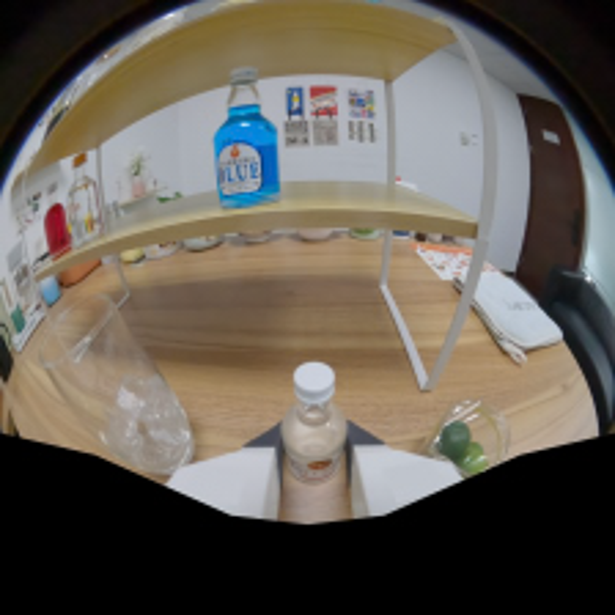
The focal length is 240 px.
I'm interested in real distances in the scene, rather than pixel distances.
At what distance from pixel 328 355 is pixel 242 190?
0.182 meters

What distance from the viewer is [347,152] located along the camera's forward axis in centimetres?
154.9

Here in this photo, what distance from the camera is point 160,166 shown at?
1.304 meters

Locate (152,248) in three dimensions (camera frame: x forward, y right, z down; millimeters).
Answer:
(511, -401, -157)

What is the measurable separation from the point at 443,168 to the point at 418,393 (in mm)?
2143

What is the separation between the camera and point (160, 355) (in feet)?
0.820

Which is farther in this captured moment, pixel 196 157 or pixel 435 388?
pixel 196 157

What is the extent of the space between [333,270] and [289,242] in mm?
178

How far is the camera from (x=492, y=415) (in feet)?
0.414

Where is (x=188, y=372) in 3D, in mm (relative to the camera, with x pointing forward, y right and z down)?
(230, -129, 68)

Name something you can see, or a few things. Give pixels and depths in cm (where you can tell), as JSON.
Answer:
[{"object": "blue bottle", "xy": [248, 144], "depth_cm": 10.5}, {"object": "wooden table", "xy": [303, 322], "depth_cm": 29.6}, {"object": "small clear bowl", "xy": [470, 437]}, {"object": "dark chair", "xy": [583, 322]}, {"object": "wooden shelf", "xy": [317, 212], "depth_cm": 11.4}, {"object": "clear glass", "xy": [113, 391]}]

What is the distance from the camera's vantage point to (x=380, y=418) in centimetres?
18.3

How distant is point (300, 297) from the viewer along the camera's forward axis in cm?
34.5

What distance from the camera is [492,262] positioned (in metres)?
1.993

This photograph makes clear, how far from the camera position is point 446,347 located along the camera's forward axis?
0.534 ft

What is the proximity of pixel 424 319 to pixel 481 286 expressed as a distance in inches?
5.88

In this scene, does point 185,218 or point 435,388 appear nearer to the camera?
point 185,218

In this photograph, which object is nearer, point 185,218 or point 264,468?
point 264,468
